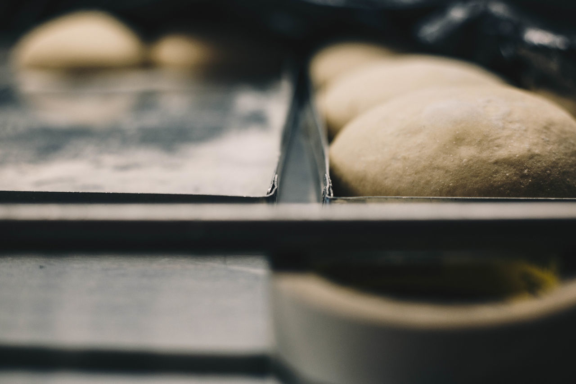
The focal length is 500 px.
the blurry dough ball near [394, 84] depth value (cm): 33.8
